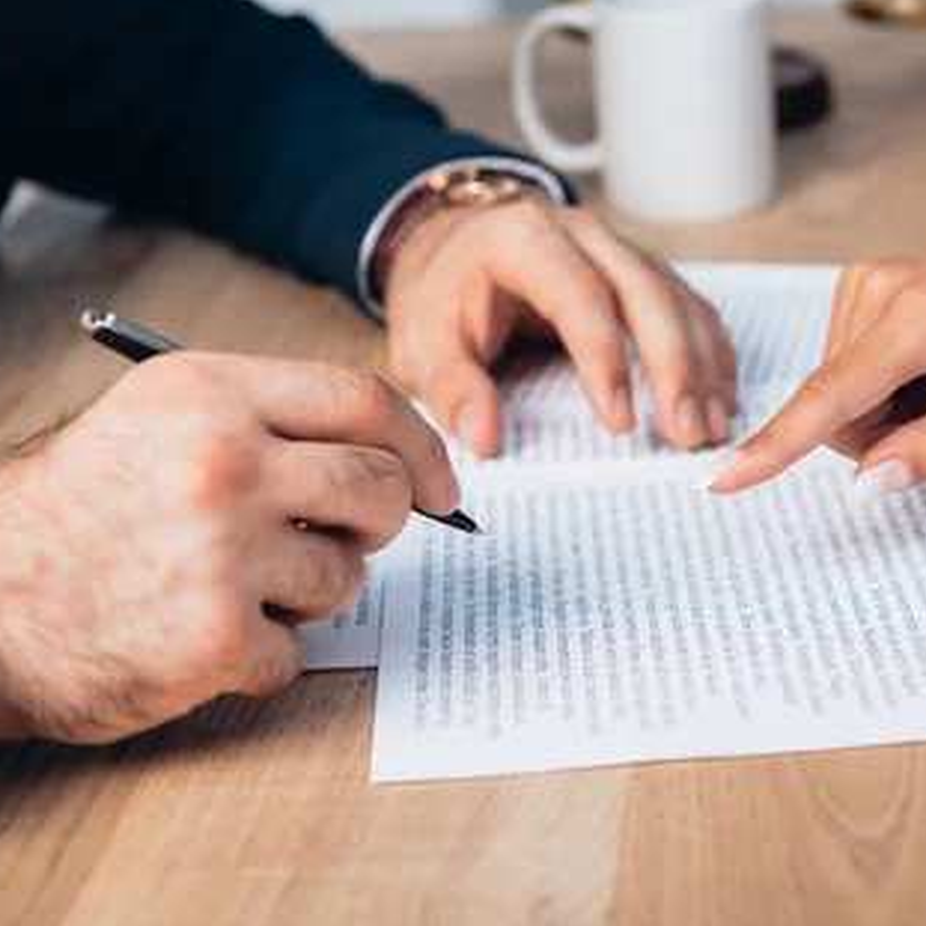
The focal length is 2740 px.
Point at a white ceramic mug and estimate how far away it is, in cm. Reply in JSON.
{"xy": [668, 96], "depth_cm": 109.8}
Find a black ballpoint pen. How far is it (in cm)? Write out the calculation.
Location: (159, 343)
Opposite edges: (84, 314), (483, 531)
Apparent size = sqrt((483 - 84)^2 + (531 - 314)^2) = 454 px
Physical size ≈ 12.8 cm
Depth = focal length * physical size / apparent size = 2740 * 12.8 / 454 = 77.3 cm
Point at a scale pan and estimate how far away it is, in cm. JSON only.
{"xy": [921, 4], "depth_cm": 143.5}
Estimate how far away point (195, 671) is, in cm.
70.9
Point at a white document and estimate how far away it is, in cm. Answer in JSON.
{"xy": [891, 608], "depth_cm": 75.6}
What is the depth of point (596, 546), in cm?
80.5
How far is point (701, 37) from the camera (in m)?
1.082
